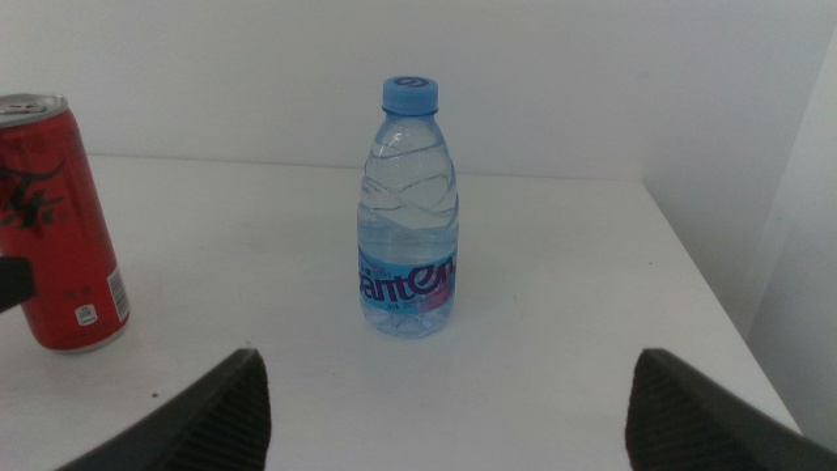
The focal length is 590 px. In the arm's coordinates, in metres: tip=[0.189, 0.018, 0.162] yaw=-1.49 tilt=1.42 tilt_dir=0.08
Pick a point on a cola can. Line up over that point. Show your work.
Cola can: at (54, 229)
Going straight down, the gripper lands: below the picture
Gap right in the picture ~ -0.204 m
Gap up in the picture ~ 0.197 m
Picture right, in the arm's axes = (cos(yaw), sin(yaw)) = (cos(-1.49), sin(-1.49)) = (0.081, -0.997)
Picture up, in the arm's axes = (-sin(yaw), cos(yaw)) = (0.997, 0.081)
Move = gap right * picture right + gap up * picture up = -0.204 * (0.081, -0.997) + 0.197 * (0.997, 0.081) = (0.180, 0.219) m
New position = tip + move = (0.189, 0.018) + (0.180, 0.219) = (0.369, 0.237) m
Distance to move = sqrt(0.180**2 + 0.219**2) = 0.283 m
Already lined up (within 0.02 m)? 0.283 >= 0.02, so no
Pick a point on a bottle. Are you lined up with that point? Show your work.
Bottle: at (408, 208)
Going straight down, the gripper lands: below the picture
Gap right in the picture ~ -0.010 m
Gap up in the picture ~ 0.220 m
Picture right, in the arm's axes = (cos(yaw), sin(yaw)) = (cos(-1.49), sin(-1.49)) = (0.081, -0.997)
Picture up, in the arm's axes = (-sin(yaw), cos(yaw)) = (0.997, 0.081)
Move = gap right * picture right + gap up * picture up = -0.010 * (0.081, -0.997) + 0.220 * (0.997, 0.081) = (0.219, 0.028) m
New position = tip + move = (0.189, 0.018) + (0.219, 0.028) = (0.408, 0.046) m
Distance to move = sqrt(0.219**2 + 0.028**2) = 0.221 m
Lined up (within 0.02 m)? 0.221 >= 0.02, so no
